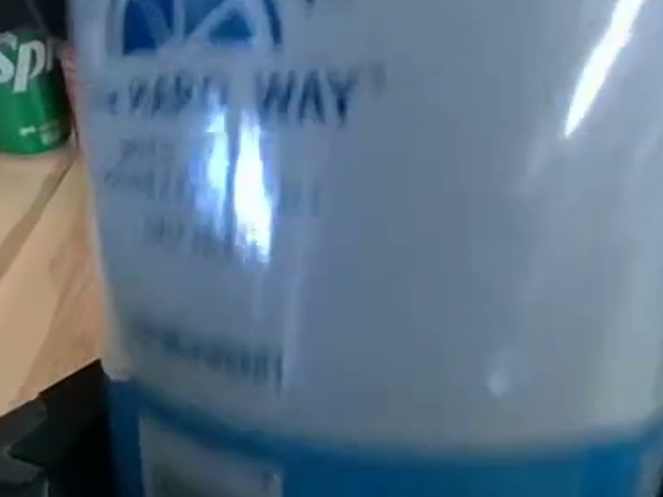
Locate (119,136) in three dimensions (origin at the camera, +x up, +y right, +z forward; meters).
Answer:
(0.011, -0.021, 0.053)

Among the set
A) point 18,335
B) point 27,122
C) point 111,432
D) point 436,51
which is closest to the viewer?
point 436,51

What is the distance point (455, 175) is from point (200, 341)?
0.090ft

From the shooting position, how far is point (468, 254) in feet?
0.157

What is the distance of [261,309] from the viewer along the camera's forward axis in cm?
5.0

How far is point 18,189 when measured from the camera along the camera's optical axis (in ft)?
1.379

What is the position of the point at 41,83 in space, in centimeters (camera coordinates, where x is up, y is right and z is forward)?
(12.4, -21.8, 40.9)

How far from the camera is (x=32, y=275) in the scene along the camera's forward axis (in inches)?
14.23

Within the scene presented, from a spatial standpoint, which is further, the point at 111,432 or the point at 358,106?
the point at 111,432

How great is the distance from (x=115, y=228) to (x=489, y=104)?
1.46 inches

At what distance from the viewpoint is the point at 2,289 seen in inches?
13.76

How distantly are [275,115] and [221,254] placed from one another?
0.043 feet

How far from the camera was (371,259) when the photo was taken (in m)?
0.048

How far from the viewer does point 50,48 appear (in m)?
0.400

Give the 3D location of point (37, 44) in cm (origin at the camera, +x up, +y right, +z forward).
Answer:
(14.6, -21.0, 38.9)

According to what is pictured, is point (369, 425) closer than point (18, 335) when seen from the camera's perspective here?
Yes

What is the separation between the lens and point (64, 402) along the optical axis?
2.71 inches

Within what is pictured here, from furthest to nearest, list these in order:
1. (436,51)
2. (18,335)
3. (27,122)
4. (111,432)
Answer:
(27,122) → (18,335) → (111,432) → (436,51)

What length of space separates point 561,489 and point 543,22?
0.041 meters

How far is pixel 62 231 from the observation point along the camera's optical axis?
39.4cm

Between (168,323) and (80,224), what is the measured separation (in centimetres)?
38.7

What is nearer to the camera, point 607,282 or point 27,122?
point 607,282
